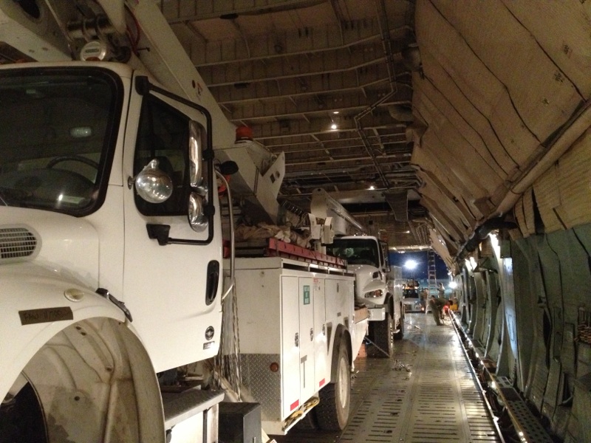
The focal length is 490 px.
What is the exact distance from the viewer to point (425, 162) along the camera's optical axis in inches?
334

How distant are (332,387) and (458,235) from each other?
6.55 meters

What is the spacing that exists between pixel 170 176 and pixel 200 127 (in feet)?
1.02

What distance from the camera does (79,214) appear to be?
2.21 m

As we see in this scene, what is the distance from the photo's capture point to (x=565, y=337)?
429cm

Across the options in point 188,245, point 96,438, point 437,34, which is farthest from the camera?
point 437,34

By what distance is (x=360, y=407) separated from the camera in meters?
6.86

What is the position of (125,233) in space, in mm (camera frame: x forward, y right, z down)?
(2334, -800, 58)

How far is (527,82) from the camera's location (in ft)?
11.1

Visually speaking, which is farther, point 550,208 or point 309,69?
point 309,69

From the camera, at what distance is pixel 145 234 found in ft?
8.09

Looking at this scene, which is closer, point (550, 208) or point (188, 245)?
point (188, 245)

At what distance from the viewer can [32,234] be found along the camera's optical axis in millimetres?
1968

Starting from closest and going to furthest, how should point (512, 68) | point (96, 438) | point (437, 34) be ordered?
point (96, 438) < point (512, 68) < point (437, 34)

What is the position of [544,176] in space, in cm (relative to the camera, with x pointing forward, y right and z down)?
(404, 203, -37)

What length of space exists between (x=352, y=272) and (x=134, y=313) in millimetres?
5381

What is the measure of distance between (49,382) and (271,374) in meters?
1.89

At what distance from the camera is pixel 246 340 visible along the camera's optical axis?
381 cm

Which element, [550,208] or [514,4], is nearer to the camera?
[514,4]

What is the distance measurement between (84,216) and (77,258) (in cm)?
21

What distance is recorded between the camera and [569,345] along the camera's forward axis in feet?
13.7

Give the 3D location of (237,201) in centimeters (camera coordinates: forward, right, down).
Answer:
(469, -55, -19)

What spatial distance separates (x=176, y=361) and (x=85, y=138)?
4.10ft
